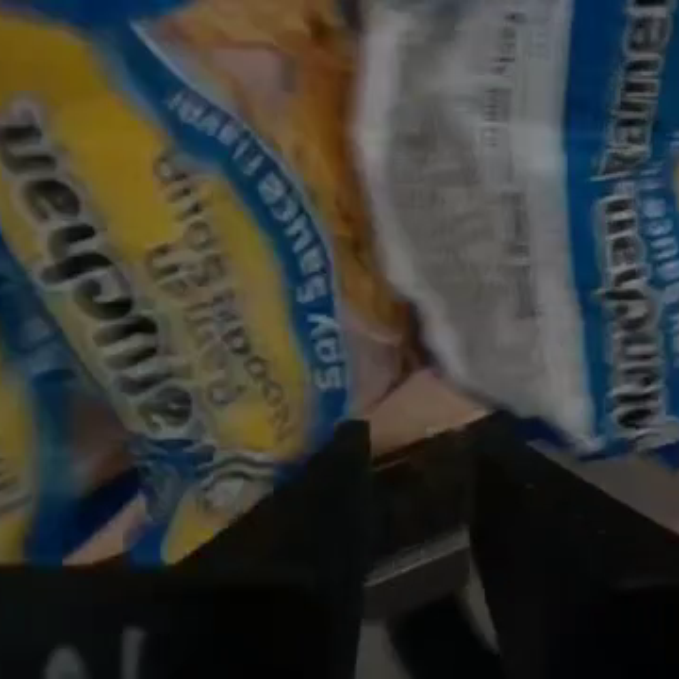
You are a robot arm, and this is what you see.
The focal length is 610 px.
Which side should I shove the blue Maruchan packet near <576, 266> from, right or left, so it slides out of the frame across the more distant side edge?
(A) right (B) left
Answer: A
Zoomed in at the bottom of this image and scrolling up, which of the blue Maruchan packet near <576, 266> or the crinkly blue-and-yellow plastic ramen packet near <131, 119> comes into view first?
(A) the blue Maruchan packet (B) the crinkly blue-and-yellow plastic ramen packet
Answer: A
To shrink the gap between the crinkly blue-and-yellow plastic ramen packet near <131, 119> and the blue Maruchan packet near <576, 266>, which way in the picture should the crinkly blue-and-yellow plastic ramen packet near <131, 119> be slid, left or right?
(A) right (B) left
Answer: A
To centre the crinkly blue-and-yellow plastic ramen packet near <131, 119> in view, should the wrist camera pan left or right?
(A) left (B) right
Answer: A
